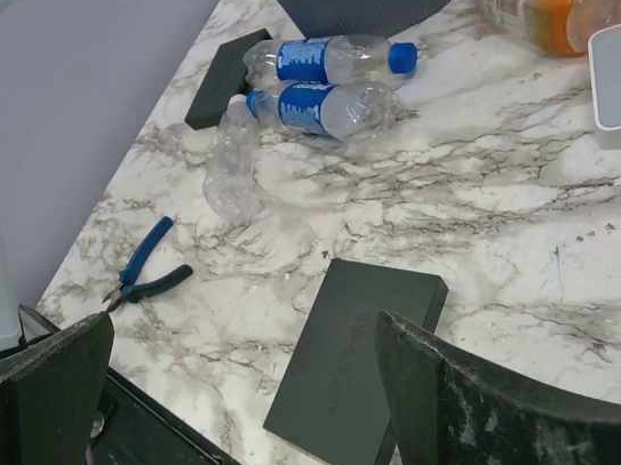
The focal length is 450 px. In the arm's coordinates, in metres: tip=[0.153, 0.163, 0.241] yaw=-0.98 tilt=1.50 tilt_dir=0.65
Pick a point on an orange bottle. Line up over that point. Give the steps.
Orange bottle: pixel (556, 18)
Going straight down, the gripper lands at: (445, 450)
Offset right in the picture ≈ 0.175 m
Offset up in the picture ≈ 0.291 m
Picture right, in the arm's axes = (cos(yaw), sin(yaw)) = (cos(-0.98), sin(-0.98)) = (0.557, -0.830)
Picture up, in the arm's axes = (-sin(yaw), cos(yaw)) = (0.830, 0.557)
Move = offset right × picture right + offset up × picture up = 0.175 × (0.557, -0.830) + 0.291 × (0.830, 0.557) = (0.339, 0.017) m
New position = tip + move = (0.153, 0.163) + (0.339, 0.017) = (0.492, 0.180) m
Distance to move = √(0.339² + 0.017²) = 0.339 m
Lined up already (within 0.02 m)? 0.339 ≥ 0.02, so no
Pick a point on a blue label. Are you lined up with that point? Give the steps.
Blue label: pixel (302, 101)
Going straight down, the gripper lands at: (445, 450)
Offset right in the picture ≈ -0.048 m
Offset up in the picture ≈ 0.352 m
Picture right, in the arm's axes = (cos(yaw), sin(yaw)) = (cos(-0.98), sin(-0.98)) = (0.557, -0.830)
Picture up, in the arm's axes = (-sin(yaw), cos(yaw)) = (0.830, 0.557)
Move = offset right × picture right + offset up × picture up = -0.048 × (0.557, -0.830) + 0.352 × (0.830, 0.557) = (0.265, 0.236) m
New position = tip + move = (0.153, 0.163) + (0.265, 0.236) = (0.418, 0.399) m
Distance to move = √(0.265² + 0.236²) = 0.355 m
Lined up (within 0.02 m)? 0.355 ≥ 0.02, so no
